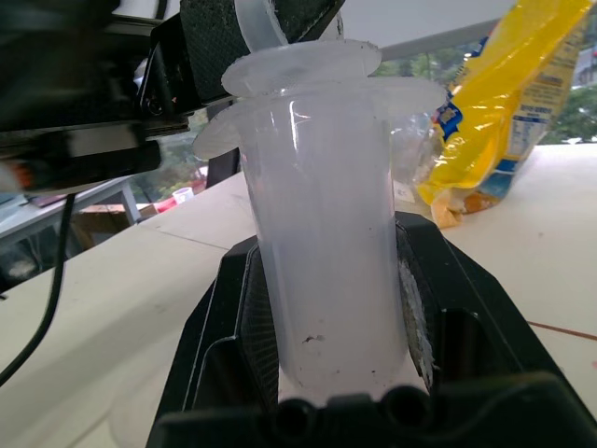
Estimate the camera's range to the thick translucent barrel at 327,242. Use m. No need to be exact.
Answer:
It's roughly 0.08 meters from the lens.
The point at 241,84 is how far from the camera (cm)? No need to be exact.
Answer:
The depth is 8 centimeters.
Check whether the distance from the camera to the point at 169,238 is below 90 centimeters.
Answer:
Yes
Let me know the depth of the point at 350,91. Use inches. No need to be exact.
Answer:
3 inches from the camera.
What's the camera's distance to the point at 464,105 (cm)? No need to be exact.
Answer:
The camera is 36 centimeters from the point at 464,105.
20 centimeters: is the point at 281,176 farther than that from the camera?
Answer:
No
